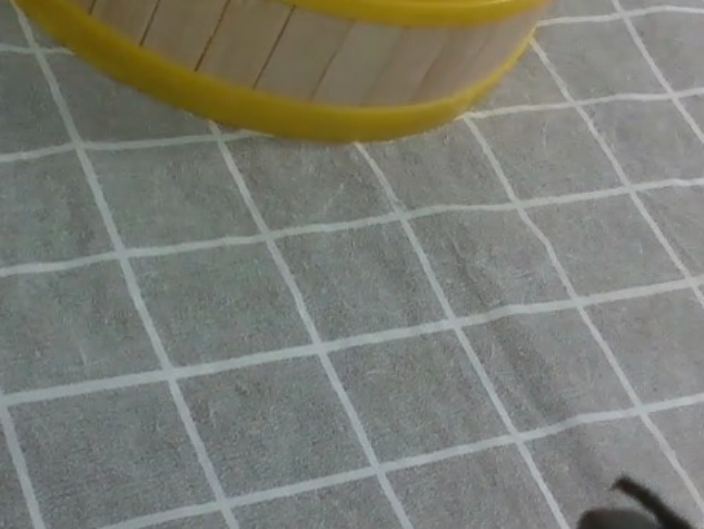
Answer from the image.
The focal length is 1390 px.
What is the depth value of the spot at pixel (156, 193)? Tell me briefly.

16.2 inches.

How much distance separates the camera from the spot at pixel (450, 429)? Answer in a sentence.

It's about 16.1 inches away.

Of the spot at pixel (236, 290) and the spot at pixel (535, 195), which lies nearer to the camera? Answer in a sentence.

The spot at pixel (236, 290) is nearer the lens.

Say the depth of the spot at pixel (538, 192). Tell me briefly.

Approximately 19.6 inches.

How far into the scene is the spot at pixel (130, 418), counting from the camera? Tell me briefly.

Close to 14.2 inches.

